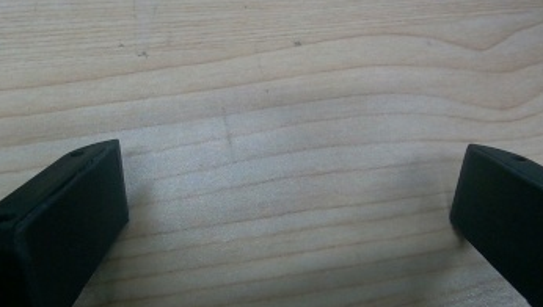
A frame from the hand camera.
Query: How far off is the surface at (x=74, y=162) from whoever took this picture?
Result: ~0.072 meters.
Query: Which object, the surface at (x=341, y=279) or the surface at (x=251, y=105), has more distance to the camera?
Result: The surface at (x=251, y=105).
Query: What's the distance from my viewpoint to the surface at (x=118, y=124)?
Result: ~0.109 meters.
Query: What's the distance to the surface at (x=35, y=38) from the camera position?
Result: ~0.122 meters.
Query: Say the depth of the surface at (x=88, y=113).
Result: ~0.110 meters.
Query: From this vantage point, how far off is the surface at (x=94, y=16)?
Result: ~0.127 meters.
